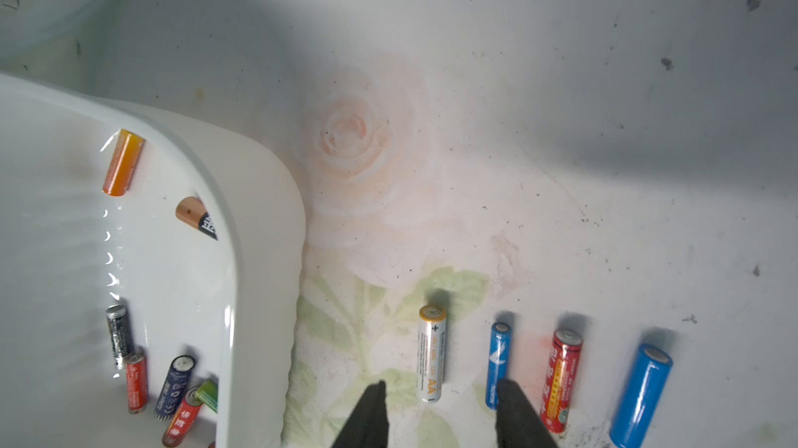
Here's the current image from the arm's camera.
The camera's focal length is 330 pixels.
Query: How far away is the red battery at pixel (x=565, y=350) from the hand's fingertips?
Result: Roughly 92 millimeters.
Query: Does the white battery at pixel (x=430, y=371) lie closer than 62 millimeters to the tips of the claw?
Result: No.
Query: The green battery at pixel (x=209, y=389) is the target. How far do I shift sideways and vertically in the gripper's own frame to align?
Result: Left 149 millimeters; down 115 millimeters.
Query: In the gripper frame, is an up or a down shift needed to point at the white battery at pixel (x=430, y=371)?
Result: Down.
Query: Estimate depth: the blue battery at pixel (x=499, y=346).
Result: Roughly 169 millimeters.
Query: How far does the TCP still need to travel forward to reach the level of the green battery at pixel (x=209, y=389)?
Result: Roughly 83 millimeters.
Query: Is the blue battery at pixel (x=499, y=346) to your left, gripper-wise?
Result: No.
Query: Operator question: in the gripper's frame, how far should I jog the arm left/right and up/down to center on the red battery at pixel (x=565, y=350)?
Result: Right 63 millimeters; down 43 millimeters.
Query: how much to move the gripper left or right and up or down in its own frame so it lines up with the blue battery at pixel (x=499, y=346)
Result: Right 34 millimeters; down 48 millimeters.
